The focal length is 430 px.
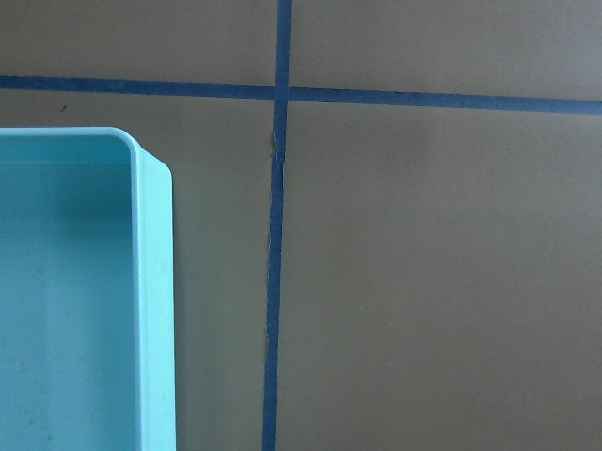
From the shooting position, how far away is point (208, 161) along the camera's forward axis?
328 millimetres

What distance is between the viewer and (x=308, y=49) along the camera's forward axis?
0.325m

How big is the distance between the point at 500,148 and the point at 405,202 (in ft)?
0.275

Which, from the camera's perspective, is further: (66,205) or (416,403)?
(416,403)

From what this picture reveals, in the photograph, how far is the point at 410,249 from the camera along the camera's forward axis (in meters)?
0.337

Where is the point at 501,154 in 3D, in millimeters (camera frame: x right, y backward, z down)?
(154, -335, -54)

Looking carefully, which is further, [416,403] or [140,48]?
[416,403]

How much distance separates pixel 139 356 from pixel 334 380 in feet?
0.534

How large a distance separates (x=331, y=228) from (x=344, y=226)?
10 millimetres

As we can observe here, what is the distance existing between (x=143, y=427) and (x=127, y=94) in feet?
0.750

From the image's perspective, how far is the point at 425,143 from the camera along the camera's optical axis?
1.090 feet

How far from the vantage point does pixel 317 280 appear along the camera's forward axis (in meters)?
0.336

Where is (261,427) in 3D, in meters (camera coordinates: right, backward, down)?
(-0.032, -0.341, 0.159)

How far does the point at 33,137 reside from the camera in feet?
0.807

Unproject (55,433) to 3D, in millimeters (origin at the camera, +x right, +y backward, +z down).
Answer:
(-189, -332, 161)

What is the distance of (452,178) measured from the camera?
0.334 m

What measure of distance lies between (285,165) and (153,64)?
0.403 feet

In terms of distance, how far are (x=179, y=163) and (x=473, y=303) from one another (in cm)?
25.1

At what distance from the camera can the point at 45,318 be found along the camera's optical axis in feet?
1.071

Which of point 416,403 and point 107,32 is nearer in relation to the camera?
point 107,32

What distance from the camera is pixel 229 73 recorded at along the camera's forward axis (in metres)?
0.324
